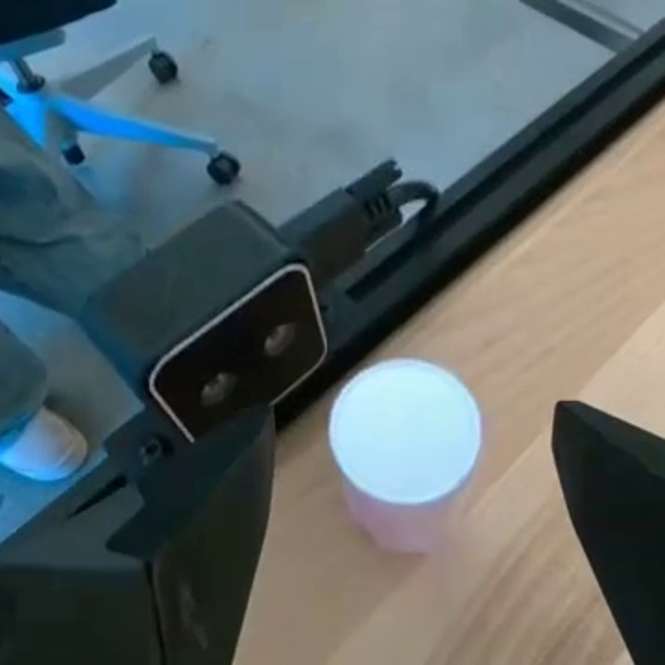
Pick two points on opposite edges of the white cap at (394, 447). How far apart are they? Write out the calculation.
True size ≈ 2.6 cm
Edge pixels: (331, 412), (465, 486)
Apparent size = √((465 - 331)² + (486 - 412)²) = 153 px
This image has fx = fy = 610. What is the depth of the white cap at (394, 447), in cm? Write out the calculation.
Depth = focal length · true size / apparent size = 610 · 2.6 / 153 = 10.4 cm
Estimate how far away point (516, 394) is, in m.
0.17
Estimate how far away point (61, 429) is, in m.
1.00
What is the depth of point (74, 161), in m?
1.34
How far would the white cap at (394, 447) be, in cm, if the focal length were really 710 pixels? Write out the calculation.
Depth = focal length · true size / apparent size = 710 · 2.6 / 153 = 12.1 cm
